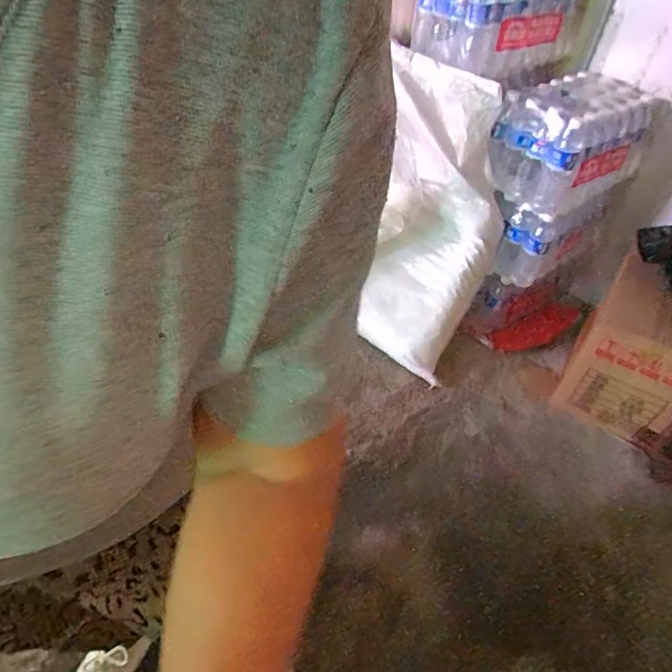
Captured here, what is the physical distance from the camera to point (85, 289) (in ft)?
0.510

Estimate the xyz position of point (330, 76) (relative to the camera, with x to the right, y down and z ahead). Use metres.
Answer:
(-0.002, -0.081, 0.154)

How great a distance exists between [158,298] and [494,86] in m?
1.353

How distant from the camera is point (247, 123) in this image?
0.156 meters

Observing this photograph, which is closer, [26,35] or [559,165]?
[26,35]

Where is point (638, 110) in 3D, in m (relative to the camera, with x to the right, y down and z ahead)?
(0.804, -0.599, 1.312)

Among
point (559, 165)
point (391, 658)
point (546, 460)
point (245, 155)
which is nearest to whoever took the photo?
point (245, 155)

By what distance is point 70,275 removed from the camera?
15.3 centimetres

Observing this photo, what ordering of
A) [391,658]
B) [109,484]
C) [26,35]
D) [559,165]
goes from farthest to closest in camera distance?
1. [559,165]
2. [391,658]
3. [109,484]
4. [26,35]

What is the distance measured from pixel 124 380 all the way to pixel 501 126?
133.7 cm

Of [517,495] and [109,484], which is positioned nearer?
[109,484]

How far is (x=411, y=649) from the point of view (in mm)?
949

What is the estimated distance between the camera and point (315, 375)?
22.3 cm

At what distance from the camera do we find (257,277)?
0.178 meters

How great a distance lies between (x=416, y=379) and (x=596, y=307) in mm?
544

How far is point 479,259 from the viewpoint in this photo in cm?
133.0

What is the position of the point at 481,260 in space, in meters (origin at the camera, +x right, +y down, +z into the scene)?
(0.392, -0.204, 1.330)

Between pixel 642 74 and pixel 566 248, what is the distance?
0.491 metres

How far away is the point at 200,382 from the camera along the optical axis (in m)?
0.196

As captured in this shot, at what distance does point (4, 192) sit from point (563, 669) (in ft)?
3.611

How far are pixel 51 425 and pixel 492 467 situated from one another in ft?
4.502

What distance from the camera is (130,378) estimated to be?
178 mm

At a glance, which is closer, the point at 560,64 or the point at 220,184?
the point at 220,184
